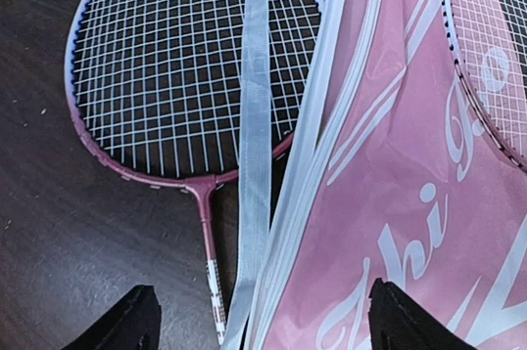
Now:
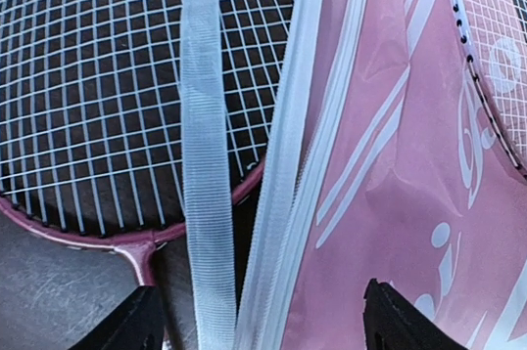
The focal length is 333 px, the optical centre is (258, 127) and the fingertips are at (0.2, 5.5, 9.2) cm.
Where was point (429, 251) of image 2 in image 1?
[418, 204]
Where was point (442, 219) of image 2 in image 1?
[428, 180]
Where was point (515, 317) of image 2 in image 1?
[509, 285]
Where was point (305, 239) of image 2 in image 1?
[320, 180]
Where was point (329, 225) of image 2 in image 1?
[337, 170]
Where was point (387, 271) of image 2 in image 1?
[383, 215]
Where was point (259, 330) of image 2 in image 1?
[282, 245]
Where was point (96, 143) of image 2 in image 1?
[178, 115]
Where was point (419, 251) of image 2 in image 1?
[409, 202]
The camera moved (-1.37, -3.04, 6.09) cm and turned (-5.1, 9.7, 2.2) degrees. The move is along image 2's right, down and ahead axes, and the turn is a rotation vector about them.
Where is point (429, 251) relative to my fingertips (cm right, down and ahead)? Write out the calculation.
Match in image 1: (418, 204)
Lens distortion: too large to triangulate
Depth ≈ 13.1 cm
Right of the camera ≈ 7.8 cm
Down from the camera ≈ 5.7 cm
From the fingertips = (right, down, depth) - fingertips = (7.8, 5.7, 13.1) - (0.2, 5.5, 9.2) = (7.6, 0.2, 3.9) cm
If I closed now, would that point be between the fingertips? no
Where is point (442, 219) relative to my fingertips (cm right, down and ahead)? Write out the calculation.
Match in image 1: (428, 180)
Lens distortion: noticeable, but triangulation still works here
Corrected for the turn = (428, 180) rotated by (5.1, -9.7, -2.2) degrees = (362, 142)
Disparity in x = 362 - 442 = -80 px
Pixels from centre = 362 - 258 = 104 px
Depth = (focal length × move right - pixels from centre × move ahead) / disparity = (333 × (-1.37) - 104 × 6.09) / (-80) = (-456.21 - 633.36) / (-80) = -1089.57 / (-80) = 13.6 cm
Right of the camera ≈ 8.6 cm
Down from the camera ≈ 4.4 cm
From the fingertips = (right, down, depth) - fingertips = (8.6, 4.4, 13.6) - (0.2, 5.5, 9.2) = (8.4, -1.1, 4.4) cm
If I closed now, would that point be between the fingertips? no
